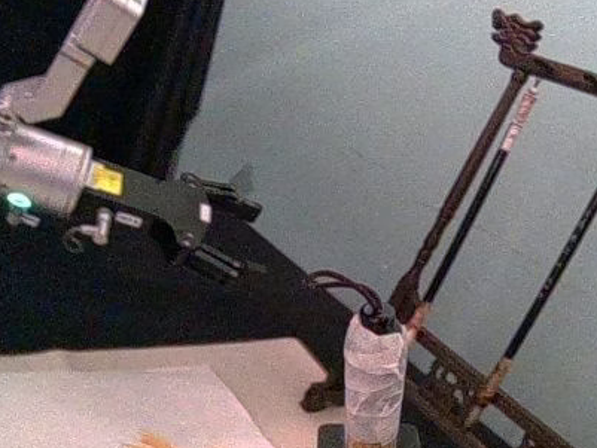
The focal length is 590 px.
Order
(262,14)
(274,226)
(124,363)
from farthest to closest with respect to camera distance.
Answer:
(262,14), (274,226), (124,363)

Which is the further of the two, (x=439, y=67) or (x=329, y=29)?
(x=329, y=29)

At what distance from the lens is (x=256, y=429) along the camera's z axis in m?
0.46

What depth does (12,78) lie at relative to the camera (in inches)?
38.42

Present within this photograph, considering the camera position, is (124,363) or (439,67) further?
(439,67)

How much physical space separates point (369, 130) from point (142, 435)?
19.89 inches

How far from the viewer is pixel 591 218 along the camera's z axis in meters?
0.39

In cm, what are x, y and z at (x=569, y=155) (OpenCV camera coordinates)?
(27.2, -6.9, 57.3)

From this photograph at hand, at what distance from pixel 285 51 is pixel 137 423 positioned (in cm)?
66.5

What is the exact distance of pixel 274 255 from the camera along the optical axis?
0.86 m

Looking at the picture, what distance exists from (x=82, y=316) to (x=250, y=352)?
0.513ft

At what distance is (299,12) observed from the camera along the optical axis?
0.91 meters

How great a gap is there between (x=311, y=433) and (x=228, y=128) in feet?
2.15

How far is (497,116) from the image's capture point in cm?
46.2

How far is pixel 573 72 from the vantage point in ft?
1.35

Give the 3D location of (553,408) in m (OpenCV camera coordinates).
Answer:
(0.253, 0.184, 0.556)

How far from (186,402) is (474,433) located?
0.23 m

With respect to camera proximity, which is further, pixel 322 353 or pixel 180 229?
pixel 322 353

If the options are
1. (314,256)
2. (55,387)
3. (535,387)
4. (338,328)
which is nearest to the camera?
(55,387)

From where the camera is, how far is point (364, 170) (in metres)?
0.78

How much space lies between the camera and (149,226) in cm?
45.7

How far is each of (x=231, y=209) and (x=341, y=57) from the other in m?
0.39

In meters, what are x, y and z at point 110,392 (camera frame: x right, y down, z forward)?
(-0.140, 0.126, 0.442)
